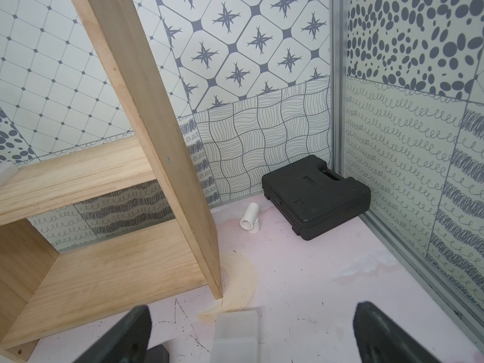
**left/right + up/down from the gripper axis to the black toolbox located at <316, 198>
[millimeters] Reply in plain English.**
In gripper coordinates, pointing the fingers straight at the black toolbox located at <316, 198> calls for a shift of 152 millimeters to the right and 157 millimeters down.

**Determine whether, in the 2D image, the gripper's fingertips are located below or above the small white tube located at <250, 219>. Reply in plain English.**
The gripper's fingertips appear below the small white tube located at <250, 219> in the 2D image.

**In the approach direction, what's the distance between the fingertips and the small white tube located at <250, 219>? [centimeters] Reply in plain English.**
Looking down the gripper's axis, the fingertips are behind the small white tube located at <250, 219> by 37.8 centimeters.

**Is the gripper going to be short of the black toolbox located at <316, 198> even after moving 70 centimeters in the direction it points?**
No

